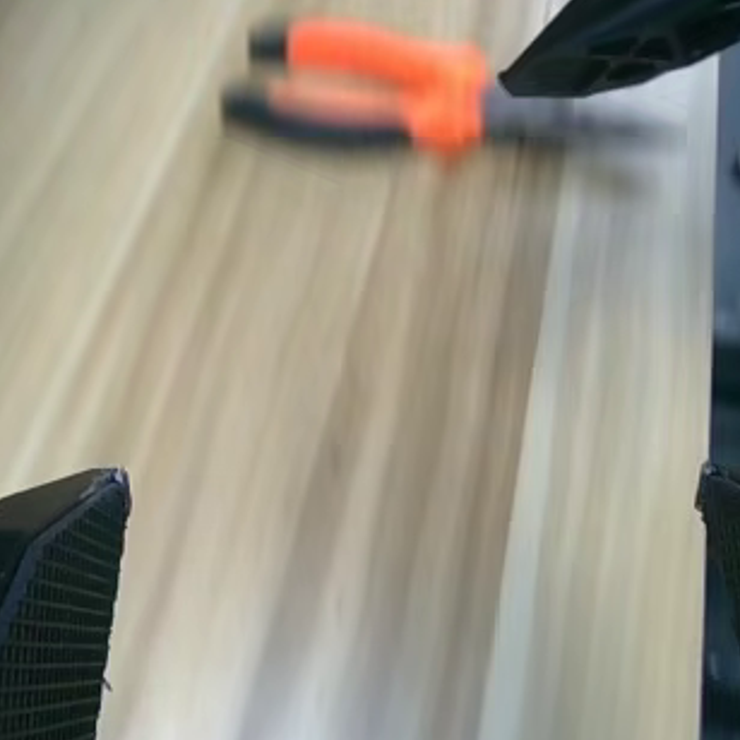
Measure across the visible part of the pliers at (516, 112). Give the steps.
Physical span ~ 13.4 cm
Edge pixels: (284, 74), (645, 134)
Span in the image = sqrt((645 - 284)**2 + (134 - 74)**2) = 366 px
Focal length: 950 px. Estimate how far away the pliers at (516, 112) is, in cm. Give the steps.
Distance from the camera = focal length * physical span / span in the image = 950 * 13.4 / 366 = 34.8 cm
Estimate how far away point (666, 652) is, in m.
0.248
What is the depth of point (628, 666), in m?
0.245
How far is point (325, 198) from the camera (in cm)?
32.0
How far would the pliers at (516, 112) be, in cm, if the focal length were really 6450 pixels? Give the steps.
Distance from the camera = focal length * physical span / span in the image = 6450 * 13.4 / 366 = 236.1 cm
